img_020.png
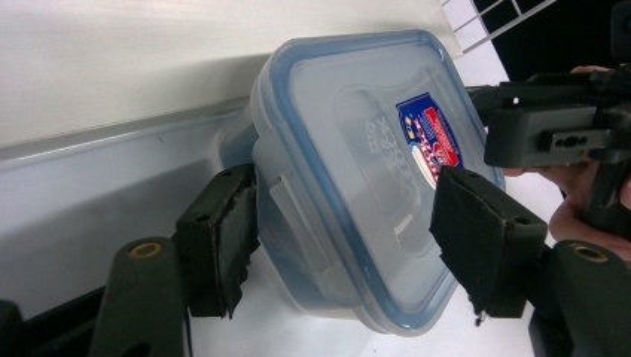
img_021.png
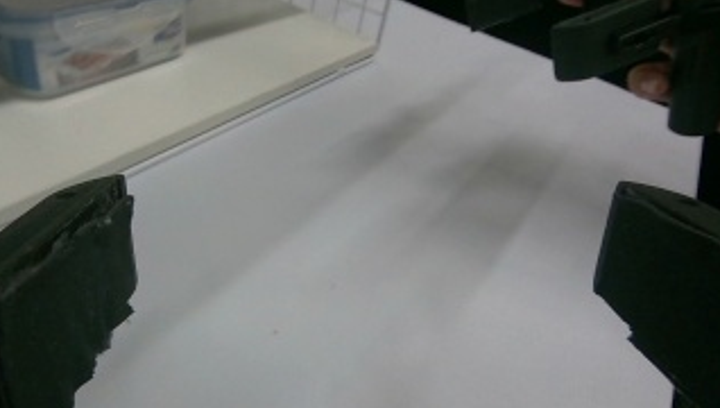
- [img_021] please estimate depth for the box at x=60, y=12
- Estimated at 9.0 inches.
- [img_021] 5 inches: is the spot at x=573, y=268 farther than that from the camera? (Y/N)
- Y.
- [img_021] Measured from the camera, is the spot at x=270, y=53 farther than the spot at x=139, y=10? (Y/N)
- Y.
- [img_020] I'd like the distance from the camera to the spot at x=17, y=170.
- Roughly 3.3 inches.
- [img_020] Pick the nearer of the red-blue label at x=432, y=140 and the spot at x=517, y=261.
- Going with the spot at x=517, y=261.
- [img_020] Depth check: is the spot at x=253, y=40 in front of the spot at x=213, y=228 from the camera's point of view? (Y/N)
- N.
